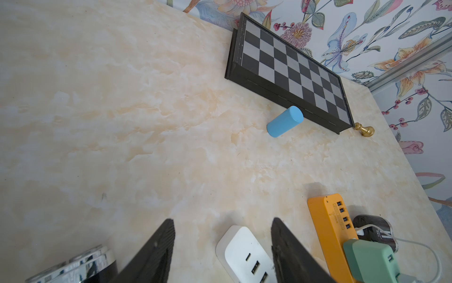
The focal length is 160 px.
- Lateral offset, tool tip to the white power strip?
- Right 1.0 inches.
- In this picture, how far from the camera is the white power strip?
- Approximately 6.7 inches.
- Looking through the wrist camera, do I go up or down to face the white power strip head-on?
- Down.
